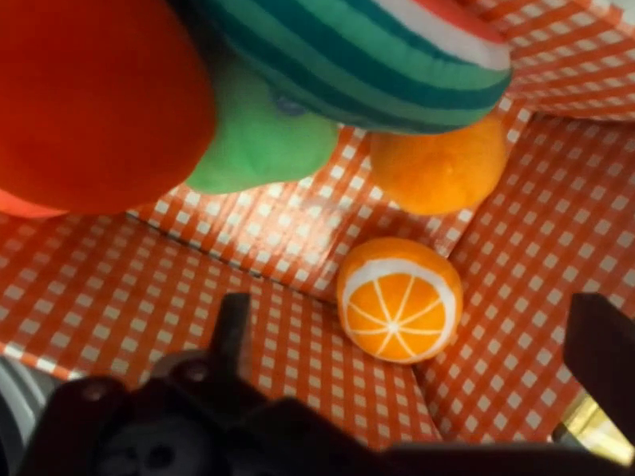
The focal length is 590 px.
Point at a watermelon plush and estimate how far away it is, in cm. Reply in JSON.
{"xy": [339, 43], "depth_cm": 16.9}
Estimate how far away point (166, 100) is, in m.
0.157
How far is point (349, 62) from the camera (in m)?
0.173
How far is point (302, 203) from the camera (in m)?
0.279
